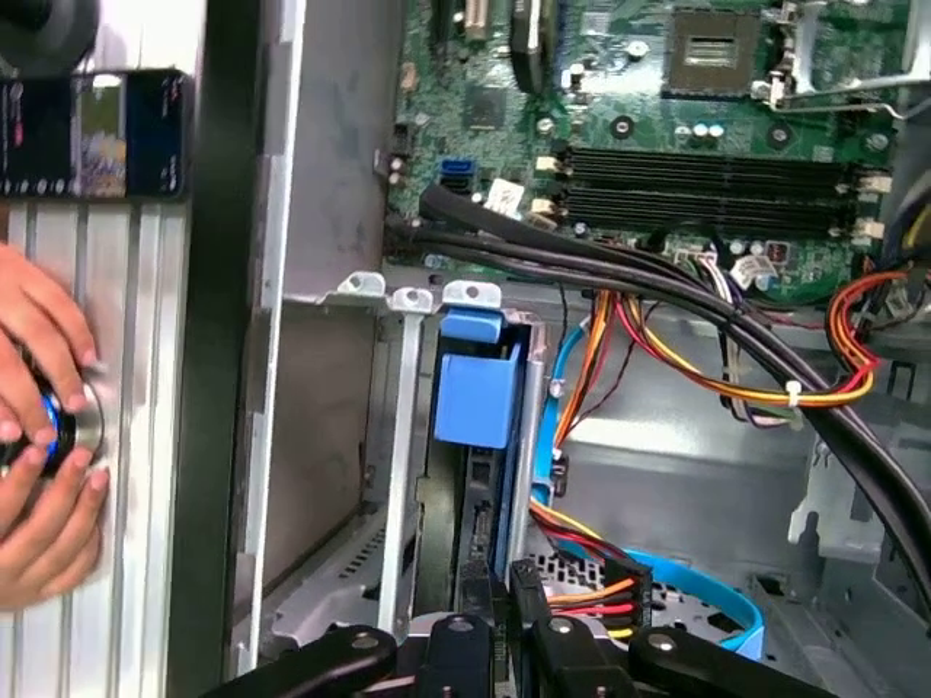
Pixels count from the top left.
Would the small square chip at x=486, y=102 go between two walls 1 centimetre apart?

Nope.

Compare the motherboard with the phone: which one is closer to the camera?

motherboard

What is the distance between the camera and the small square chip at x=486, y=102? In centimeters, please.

30.2

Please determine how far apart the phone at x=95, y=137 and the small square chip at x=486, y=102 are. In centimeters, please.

24.6

